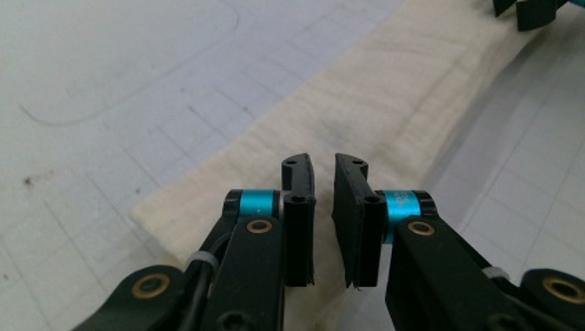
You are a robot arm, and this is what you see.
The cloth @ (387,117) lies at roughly 14.9 centimeters from the camera.
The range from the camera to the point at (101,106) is 16.3 centimeters.
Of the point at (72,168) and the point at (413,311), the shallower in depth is the point at (413,311).
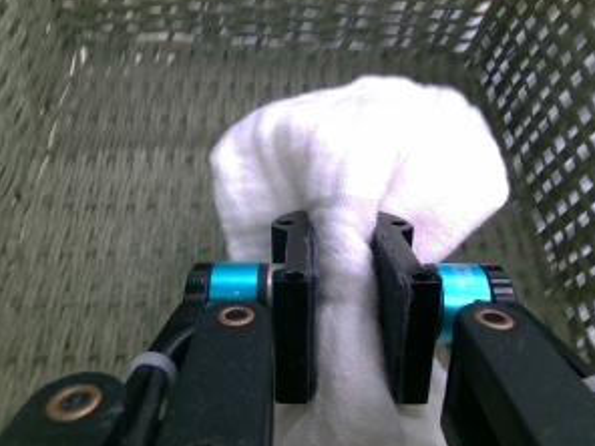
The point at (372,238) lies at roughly 10.3 centimeters from the camera.
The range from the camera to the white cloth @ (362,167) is 11.7 centimeters.
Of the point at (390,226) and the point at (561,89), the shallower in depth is the point at (390,226).
